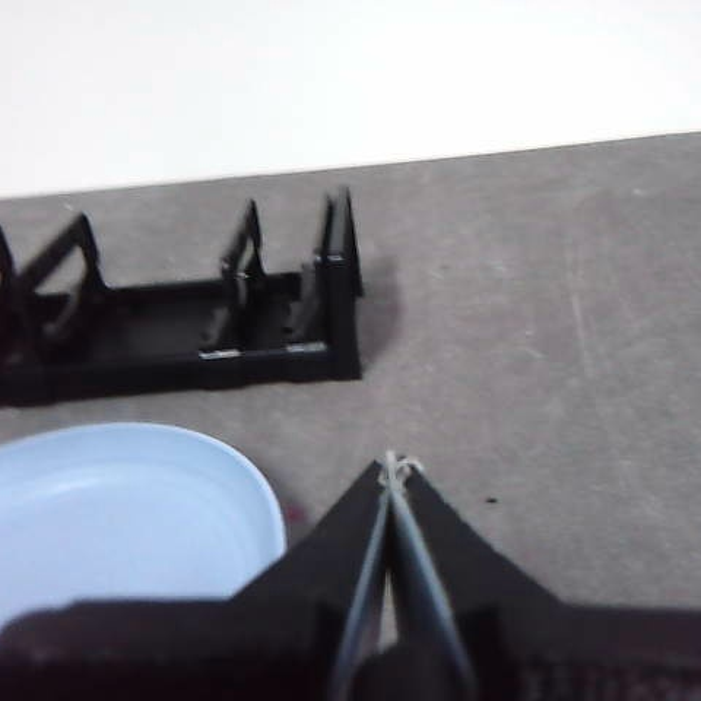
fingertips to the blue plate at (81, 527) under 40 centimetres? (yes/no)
Yes
